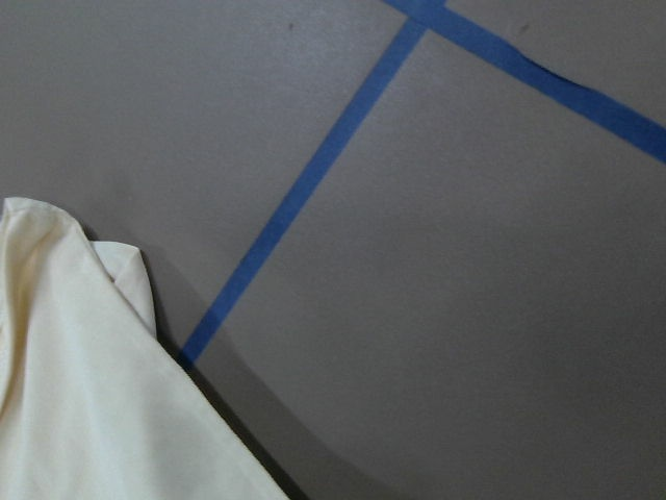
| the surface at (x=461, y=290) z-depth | 7.1 inches |
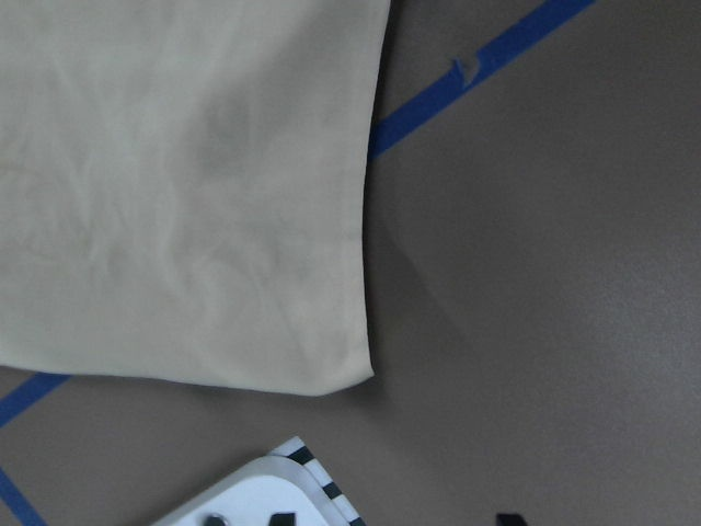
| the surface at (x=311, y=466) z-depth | 8.4 inches |
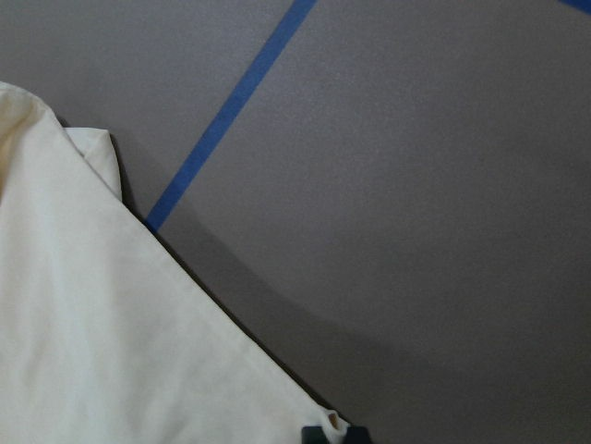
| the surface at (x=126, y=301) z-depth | 7.8 inches |
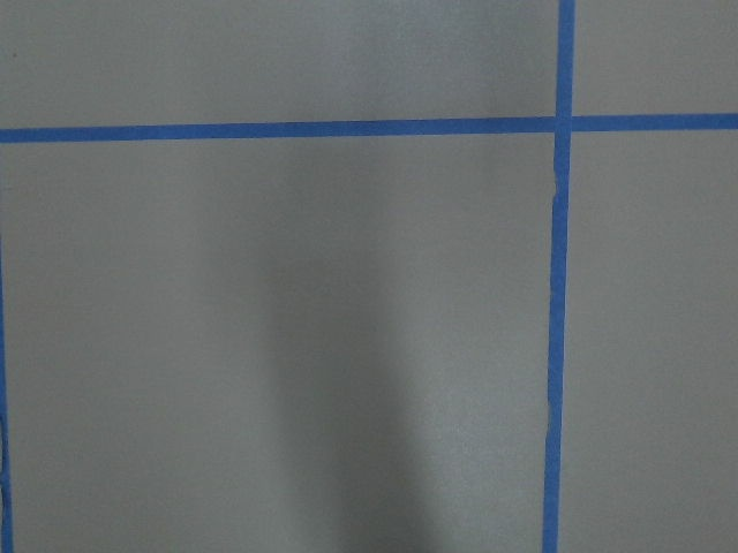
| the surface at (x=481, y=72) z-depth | 13.5 inches |
